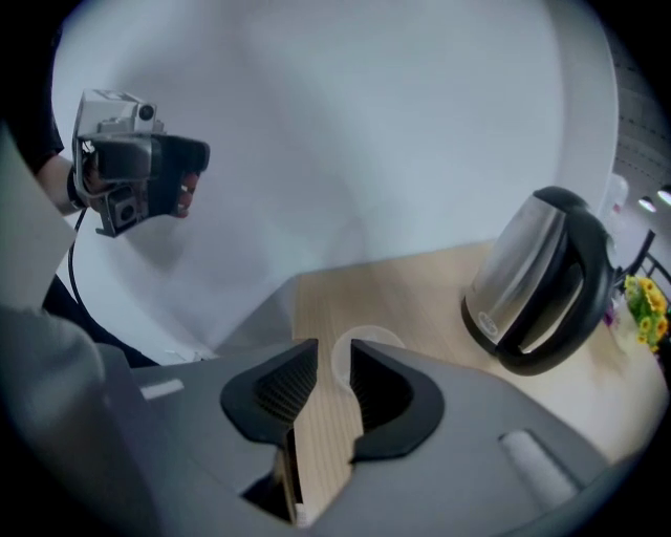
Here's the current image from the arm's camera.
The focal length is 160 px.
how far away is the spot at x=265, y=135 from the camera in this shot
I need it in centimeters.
20.0 centimeters

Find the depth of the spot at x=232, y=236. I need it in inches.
11.3 inches

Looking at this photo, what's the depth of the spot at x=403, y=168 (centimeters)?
26.3 centimeters

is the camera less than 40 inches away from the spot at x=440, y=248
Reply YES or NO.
YES

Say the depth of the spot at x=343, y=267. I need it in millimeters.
368 millimeters

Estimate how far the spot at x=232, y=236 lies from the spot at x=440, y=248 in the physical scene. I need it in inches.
20.0 inches

